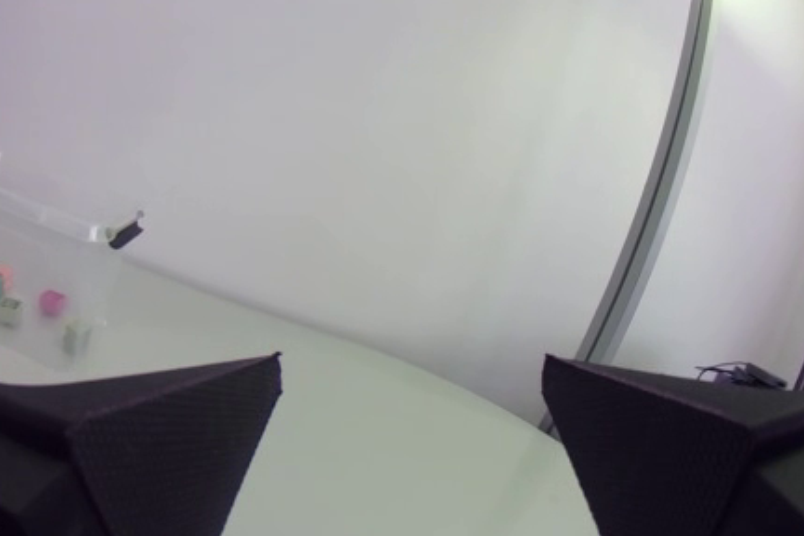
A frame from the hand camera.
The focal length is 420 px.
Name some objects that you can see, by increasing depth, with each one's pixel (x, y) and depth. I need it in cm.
1. green toy block: [77, 334]; 37.0 cm
2. black power adapter: [752, 375]; 83.4 cm

